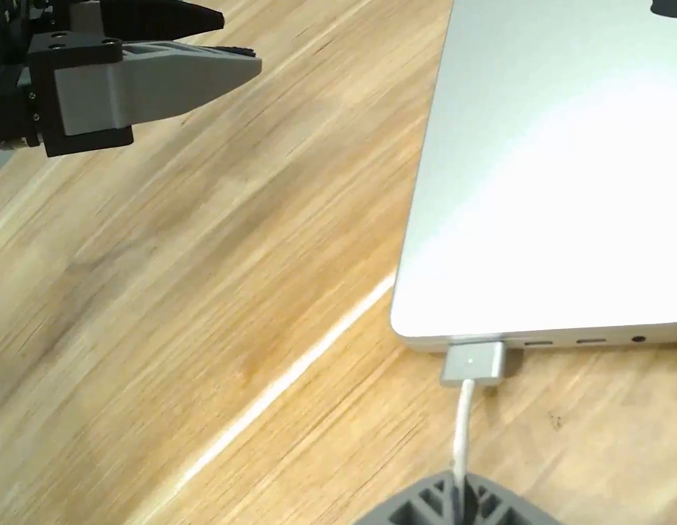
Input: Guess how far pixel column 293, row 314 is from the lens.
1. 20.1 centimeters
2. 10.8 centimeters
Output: 1
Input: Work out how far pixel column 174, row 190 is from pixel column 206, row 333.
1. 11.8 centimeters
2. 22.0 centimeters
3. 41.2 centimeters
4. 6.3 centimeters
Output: 1
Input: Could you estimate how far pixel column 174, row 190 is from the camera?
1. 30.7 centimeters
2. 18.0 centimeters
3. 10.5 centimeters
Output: 1
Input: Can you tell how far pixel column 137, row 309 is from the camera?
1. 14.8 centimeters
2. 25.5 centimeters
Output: 2
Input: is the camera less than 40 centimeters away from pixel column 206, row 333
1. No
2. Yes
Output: 2
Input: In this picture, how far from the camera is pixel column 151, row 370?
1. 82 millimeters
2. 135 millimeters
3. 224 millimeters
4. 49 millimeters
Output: 3
